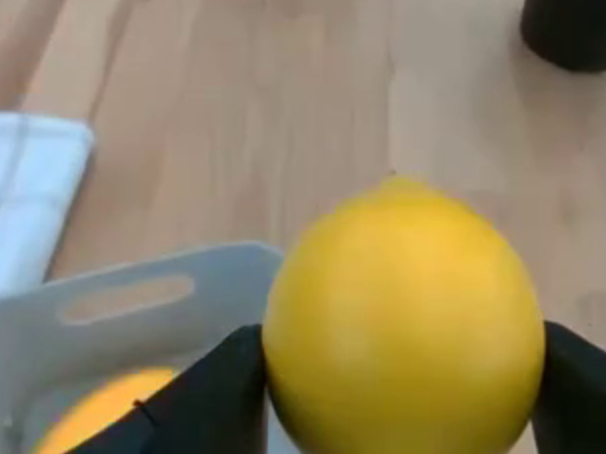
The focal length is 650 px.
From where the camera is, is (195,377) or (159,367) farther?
(159,367)

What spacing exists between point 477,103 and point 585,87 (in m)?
0.091

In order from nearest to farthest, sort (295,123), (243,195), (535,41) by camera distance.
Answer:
(243,195) < (295,123) < (535,41)

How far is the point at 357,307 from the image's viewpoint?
0.082 metres

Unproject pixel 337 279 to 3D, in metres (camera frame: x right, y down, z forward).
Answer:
(0.005, 0.007, 0.086)

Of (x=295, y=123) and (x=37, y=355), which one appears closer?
(x=37, y=355)

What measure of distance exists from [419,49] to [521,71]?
3.07 inches

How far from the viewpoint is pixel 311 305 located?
0.086 metres

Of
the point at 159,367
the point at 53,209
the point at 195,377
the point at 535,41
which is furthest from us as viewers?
the point at 535,41

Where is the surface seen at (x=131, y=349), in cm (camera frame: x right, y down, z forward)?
(-8.1, 5.8, 31.0)

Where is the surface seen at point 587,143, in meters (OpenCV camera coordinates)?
(0.198, -0.058, 0.439)

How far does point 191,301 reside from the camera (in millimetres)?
294

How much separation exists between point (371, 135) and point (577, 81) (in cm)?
17.6

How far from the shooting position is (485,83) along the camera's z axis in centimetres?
46.6

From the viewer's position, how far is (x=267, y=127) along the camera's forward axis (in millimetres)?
422

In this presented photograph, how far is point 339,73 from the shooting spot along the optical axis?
45.8 cm

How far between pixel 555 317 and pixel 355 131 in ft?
0.564

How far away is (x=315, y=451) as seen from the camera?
0.086m

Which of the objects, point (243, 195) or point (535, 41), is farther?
point (535, 41)

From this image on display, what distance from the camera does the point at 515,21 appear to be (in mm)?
512

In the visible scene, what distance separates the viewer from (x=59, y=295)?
272 millimetres

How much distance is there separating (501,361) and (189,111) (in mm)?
369
